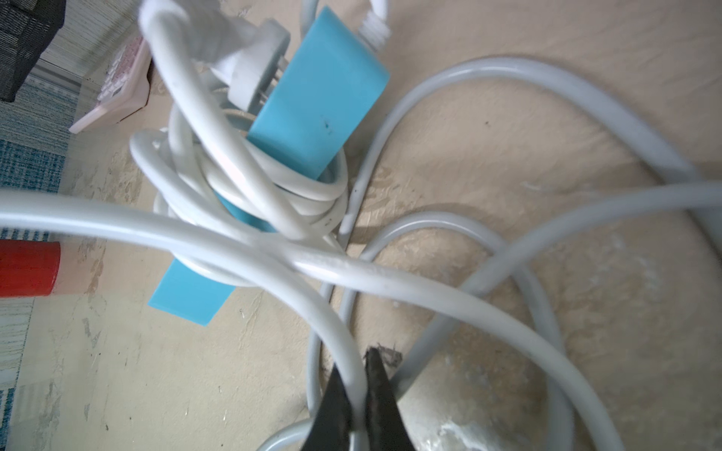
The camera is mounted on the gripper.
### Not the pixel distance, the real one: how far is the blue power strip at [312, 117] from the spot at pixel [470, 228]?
7.8 centimeters

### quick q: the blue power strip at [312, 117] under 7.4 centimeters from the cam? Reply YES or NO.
NO

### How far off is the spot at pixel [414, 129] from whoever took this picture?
13.1 centimeters

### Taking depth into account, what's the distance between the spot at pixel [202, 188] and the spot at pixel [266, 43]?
5.6 centimeters

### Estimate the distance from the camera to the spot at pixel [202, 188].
8.8 centimeters

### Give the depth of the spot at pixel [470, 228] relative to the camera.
10.9 centimeters

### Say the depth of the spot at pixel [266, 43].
9.6 centimeters

